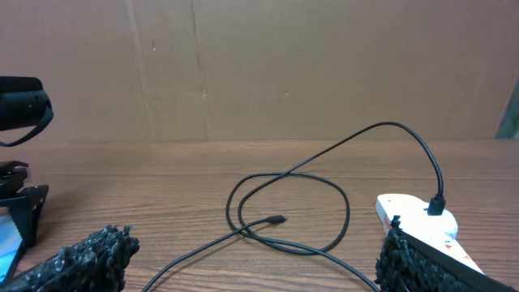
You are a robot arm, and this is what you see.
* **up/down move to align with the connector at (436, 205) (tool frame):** down 10.6 centimetres
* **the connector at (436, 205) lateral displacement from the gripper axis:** right 19.3 centimetres
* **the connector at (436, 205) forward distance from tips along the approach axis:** 15.9 centimetres
